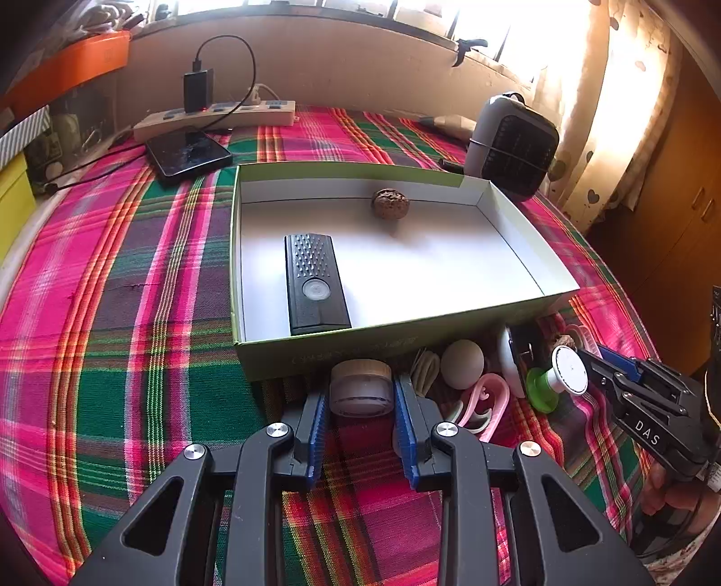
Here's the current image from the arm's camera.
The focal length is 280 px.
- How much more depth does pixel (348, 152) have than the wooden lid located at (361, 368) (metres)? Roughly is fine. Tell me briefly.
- About 0.17 metres.
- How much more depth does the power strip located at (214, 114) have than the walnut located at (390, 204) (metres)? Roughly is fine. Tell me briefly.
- About 0.08 metres.
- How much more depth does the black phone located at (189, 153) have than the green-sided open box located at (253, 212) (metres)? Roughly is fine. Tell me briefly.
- About 0.03 metres.
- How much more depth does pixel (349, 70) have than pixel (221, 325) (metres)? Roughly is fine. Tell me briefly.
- About 0.26 metres.
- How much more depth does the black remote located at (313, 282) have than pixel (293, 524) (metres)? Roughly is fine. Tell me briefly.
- About 0.04 metres.
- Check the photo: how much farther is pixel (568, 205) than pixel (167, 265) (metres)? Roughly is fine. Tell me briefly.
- 0.56 metres, approximately.
